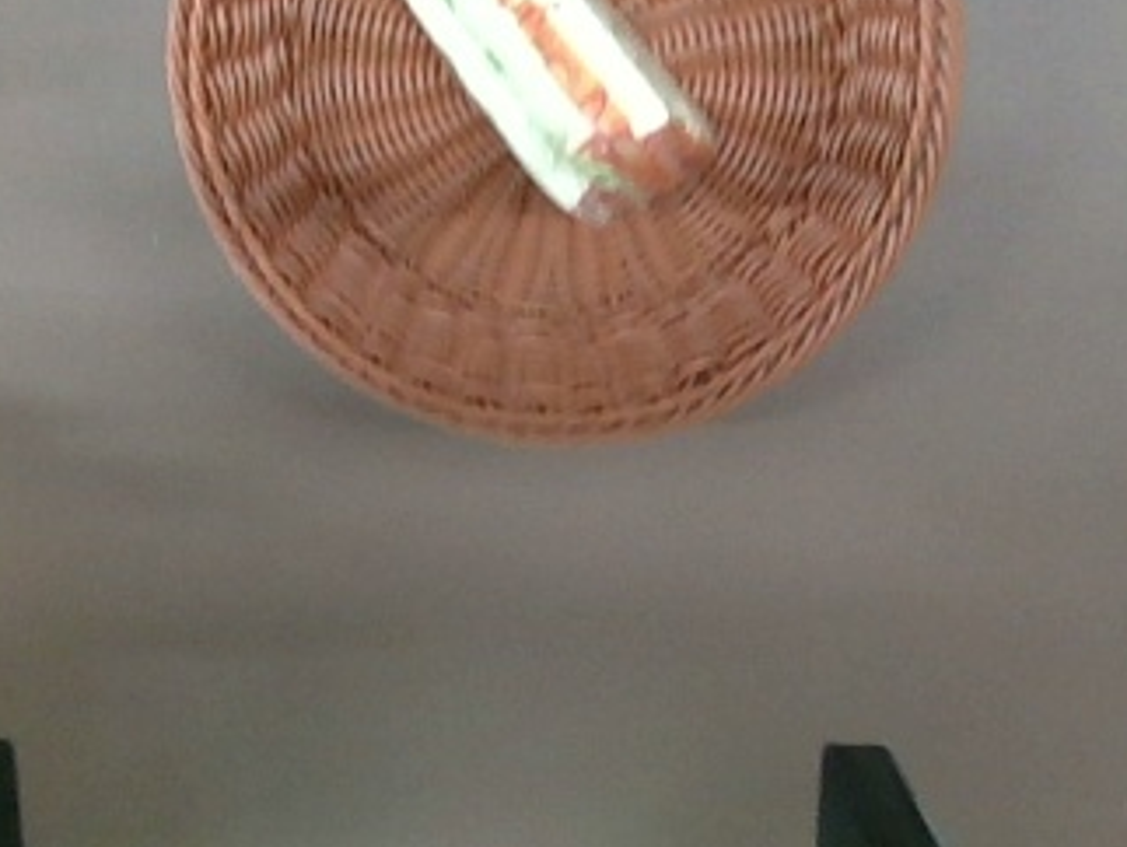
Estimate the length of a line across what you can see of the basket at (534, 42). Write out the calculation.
Physical size ≈ 28.8 cm
Opposite edges: (173, 42), (960, 42)
Apparent size = 960 − 173 = 787 px
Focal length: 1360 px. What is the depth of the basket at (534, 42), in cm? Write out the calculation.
Depth = focal length × physical size ÷ apparent size = 1360 × 28.8 ÷ 787 = 49.8 cm
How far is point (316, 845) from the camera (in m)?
0.681
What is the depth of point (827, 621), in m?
0.632
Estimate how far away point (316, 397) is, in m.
0.604
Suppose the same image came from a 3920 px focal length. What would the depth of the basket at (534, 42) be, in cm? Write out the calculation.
Depth = focal length × physical size ÷ apparent size = 3920 × 28.8 ÷ 787 = 143.5 cm
